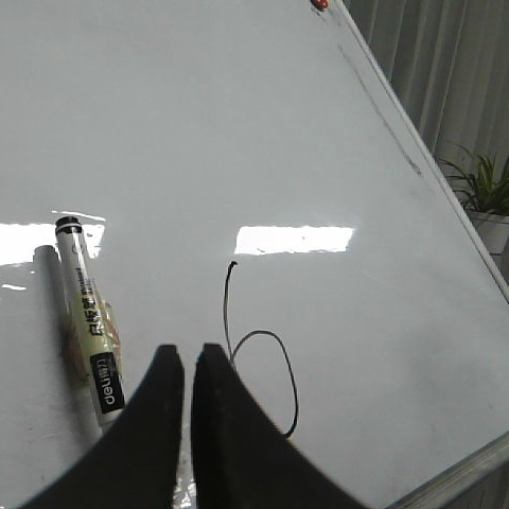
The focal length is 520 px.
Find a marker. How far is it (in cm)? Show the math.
Location: (86, 308)
Edge pixels: (74, 325), (104, 318)
Apparent span = √((104 − 74)² + (325 − 318)²) = 31 px
Actual span ≈ 1.6 cm
Depth = focal length × actual span / apparent span = 520 × 1.6 / 31 = 26.8 cm
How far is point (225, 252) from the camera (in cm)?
39.4
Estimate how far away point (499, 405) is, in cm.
52.2
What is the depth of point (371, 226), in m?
0.54
